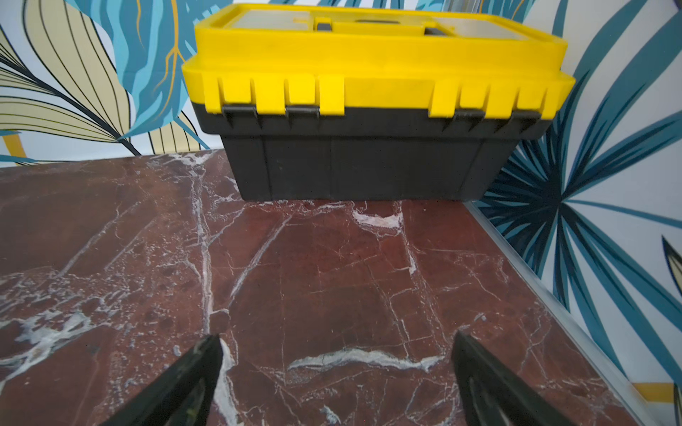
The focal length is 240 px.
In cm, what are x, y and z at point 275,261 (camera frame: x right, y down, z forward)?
(-6.6, 5.3, 26.2)

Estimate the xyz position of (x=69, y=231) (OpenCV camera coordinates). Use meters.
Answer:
(-0.309, 0.024, 0.278)

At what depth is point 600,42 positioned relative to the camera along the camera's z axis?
0.225 metres

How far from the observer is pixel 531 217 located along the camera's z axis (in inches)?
12.33

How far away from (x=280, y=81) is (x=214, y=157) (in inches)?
9.45

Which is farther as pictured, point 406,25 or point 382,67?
point 406,25

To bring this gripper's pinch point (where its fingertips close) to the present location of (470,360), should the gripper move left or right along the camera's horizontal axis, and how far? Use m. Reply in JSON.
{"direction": "right", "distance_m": 0.047}

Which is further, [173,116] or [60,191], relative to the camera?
[173,116]

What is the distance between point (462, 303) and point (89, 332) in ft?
1.122

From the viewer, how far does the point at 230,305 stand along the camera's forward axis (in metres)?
0.229

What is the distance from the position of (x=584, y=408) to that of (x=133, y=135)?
2.042 feet

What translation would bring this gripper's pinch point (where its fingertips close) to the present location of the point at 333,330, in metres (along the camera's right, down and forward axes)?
(-0.003, 0.052, 0.122)

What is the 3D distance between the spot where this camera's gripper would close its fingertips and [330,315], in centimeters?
13.8

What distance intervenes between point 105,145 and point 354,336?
1.567ft

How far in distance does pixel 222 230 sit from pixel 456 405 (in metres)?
0.279

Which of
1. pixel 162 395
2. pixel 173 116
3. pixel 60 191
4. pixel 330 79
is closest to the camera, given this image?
pixel 162 395

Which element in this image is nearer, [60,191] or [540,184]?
[540,184]

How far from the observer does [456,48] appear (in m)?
0.205

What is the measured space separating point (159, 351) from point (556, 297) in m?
0.433

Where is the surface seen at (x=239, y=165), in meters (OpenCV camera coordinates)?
(-0.108, -0.047, 0.271)

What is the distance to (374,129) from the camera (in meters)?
0.234

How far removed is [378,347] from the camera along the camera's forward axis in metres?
0.210

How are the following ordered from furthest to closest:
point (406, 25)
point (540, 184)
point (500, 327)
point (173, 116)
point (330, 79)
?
point (173, 116) > point (540, 184) > point (406, 25) > point (500, 327) > point (330, 79)

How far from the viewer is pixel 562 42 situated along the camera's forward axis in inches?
8.33

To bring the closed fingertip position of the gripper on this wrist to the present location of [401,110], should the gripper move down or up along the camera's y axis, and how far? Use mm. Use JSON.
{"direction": "up", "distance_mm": 136}

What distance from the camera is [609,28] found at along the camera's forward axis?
21.7 cm

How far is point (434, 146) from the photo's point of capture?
0.259 metres
